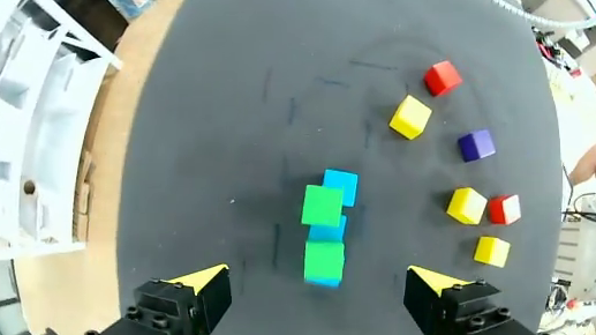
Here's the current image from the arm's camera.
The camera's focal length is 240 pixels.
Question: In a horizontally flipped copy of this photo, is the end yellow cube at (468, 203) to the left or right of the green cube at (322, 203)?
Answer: Left.

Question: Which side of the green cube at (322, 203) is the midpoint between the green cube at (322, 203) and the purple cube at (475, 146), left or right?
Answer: Right.

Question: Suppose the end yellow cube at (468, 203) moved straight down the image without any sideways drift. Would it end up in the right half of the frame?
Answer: Yes.

